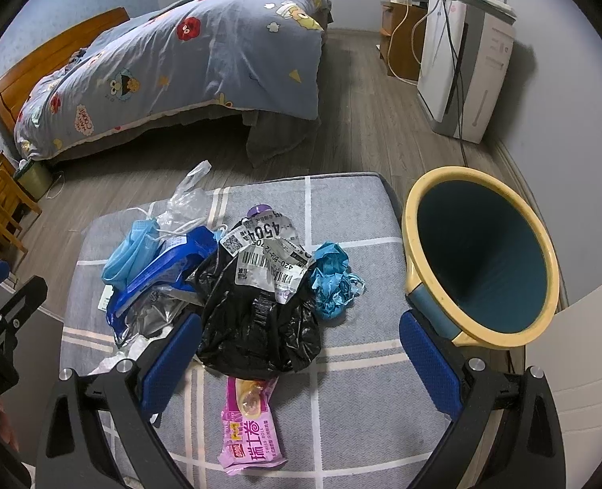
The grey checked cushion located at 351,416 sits 0.182 m from the camera.
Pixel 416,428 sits 0.165 m from the camera.
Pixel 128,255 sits 0.199 m from the camera.
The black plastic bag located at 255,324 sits 0.183 m from the camera.
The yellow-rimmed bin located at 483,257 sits 0.367 m from the camera.
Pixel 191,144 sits 0.822 m from the camera.
